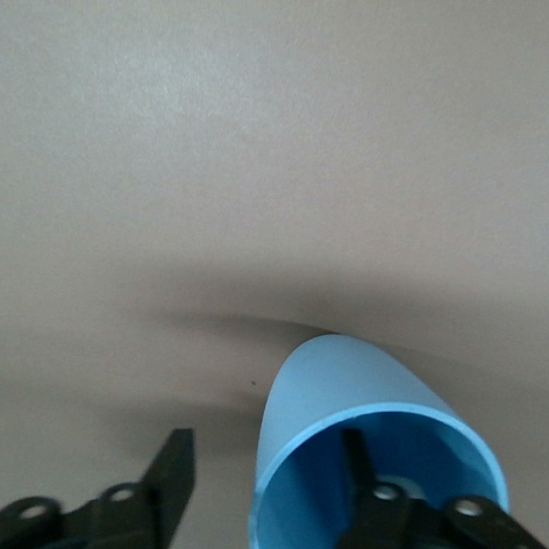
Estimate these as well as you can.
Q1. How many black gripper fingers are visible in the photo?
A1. There are two black gripper fingers visible.

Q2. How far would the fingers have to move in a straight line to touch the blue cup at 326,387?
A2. 1.4 inches

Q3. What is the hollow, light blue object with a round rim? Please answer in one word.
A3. Cup

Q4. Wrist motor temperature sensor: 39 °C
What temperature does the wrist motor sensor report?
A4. 39 °C

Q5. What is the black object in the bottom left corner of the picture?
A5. It is one of the gripper's fingers.

